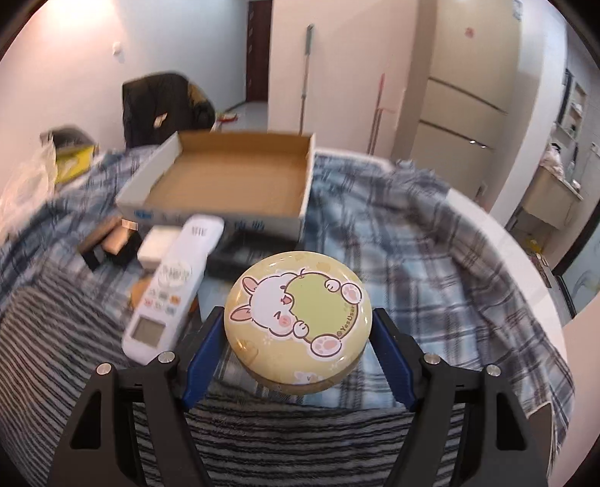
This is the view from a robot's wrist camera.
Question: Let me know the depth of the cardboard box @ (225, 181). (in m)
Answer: 0.312 meters

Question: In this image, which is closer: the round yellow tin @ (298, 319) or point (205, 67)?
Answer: the round yellow tin @ (298, 319)

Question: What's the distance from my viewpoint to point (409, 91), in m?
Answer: 1.139 meters

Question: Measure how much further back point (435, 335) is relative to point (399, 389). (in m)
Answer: 0.109 meters

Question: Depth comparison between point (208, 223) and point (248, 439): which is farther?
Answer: point (208, 223)

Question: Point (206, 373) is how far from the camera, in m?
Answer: 0.076 meters

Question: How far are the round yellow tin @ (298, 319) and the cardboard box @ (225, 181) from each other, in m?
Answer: 0.267 meters

